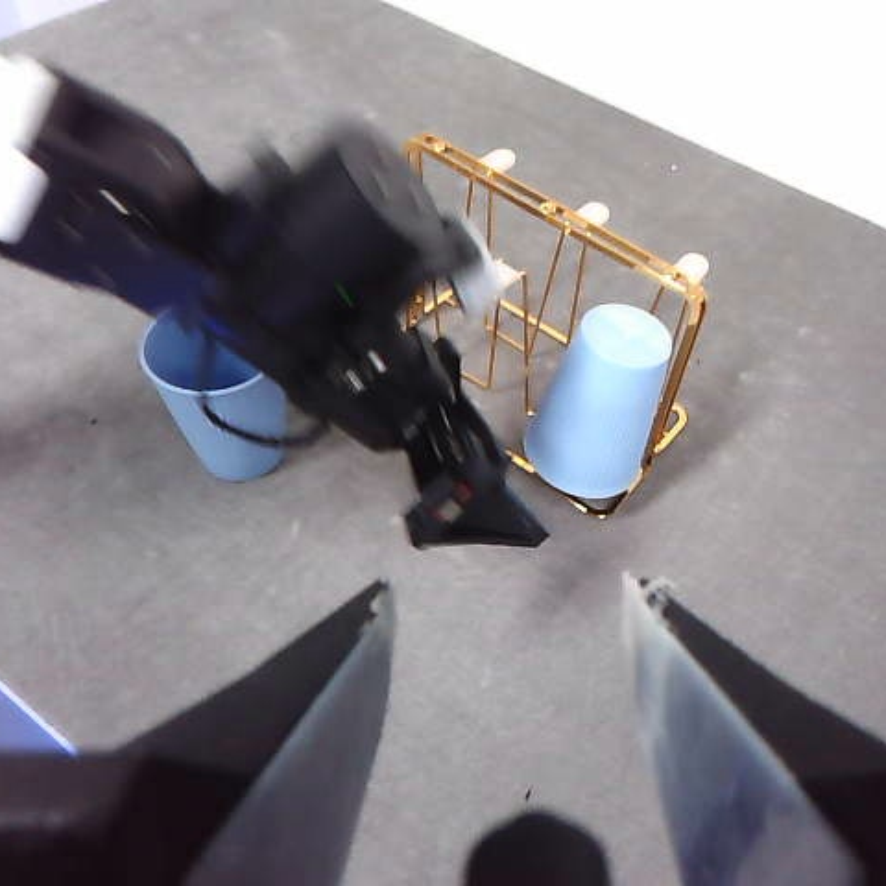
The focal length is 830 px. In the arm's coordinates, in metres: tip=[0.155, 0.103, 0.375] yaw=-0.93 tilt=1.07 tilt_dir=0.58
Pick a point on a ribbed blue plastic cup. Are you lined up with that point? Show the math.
Ribbed blue plastic cup: pixel (587, 434)
Where the gripper would land if lowered vertically: below the image
Gap right in the image ≈ 0.073 m
Gap up in the image ≈ 0.266 m
Image right, in the arm's axes = (cos(yaw), sin(yaw)) = (cos(-0.93), sin(-0.93)) = (0.598, -0.802)
Image up, in the arm's axes = (-sin(yaw), cos(yaw)) = (0.802, 0.598)
Move = gap right × image right + gap up × image up = 0.073 × (0.598, -0.802) + 0.266 × (0.802, 0.598) = (0.257, 0.101) m
Goal = tip + move = (0.155, 0.103) + (0.257, 0.101) = (0.412, 0.204) m
Distance to move = √(0.257² + 0.101²) = 0.276 m
Lined up (within 0.02 m)? 0.276 ≥ 0.02, so no
